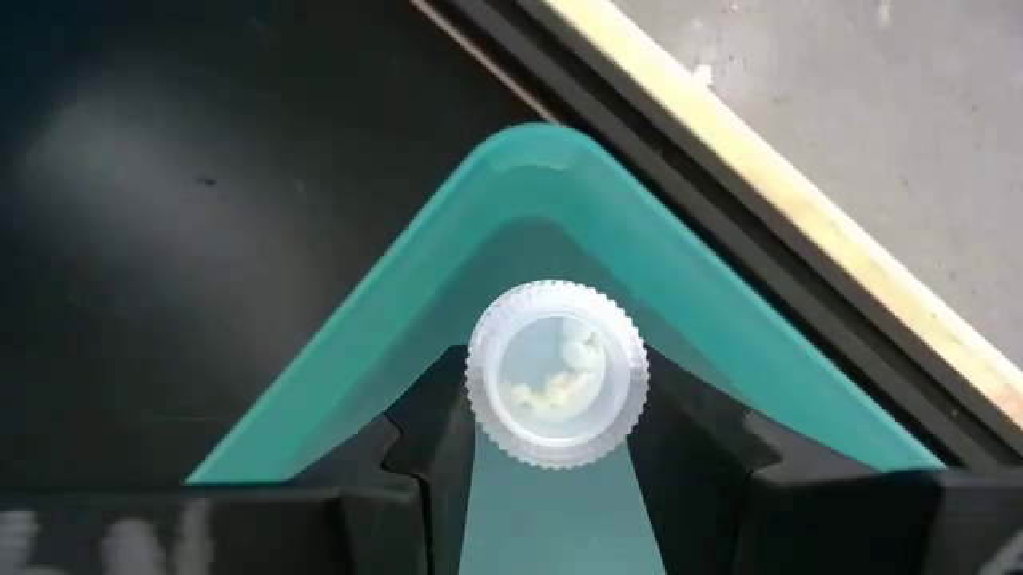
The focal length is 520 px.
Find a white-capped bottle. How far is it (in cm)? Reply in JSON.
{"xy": [557, 372], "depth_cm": 9.6}
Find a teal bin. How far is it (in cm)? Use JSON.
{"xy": [528, 190], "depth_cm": 15.8}
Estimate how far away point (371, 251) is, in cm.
17.7
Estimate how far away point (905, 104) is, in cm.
97.8
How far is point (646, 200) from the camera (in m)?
0.112
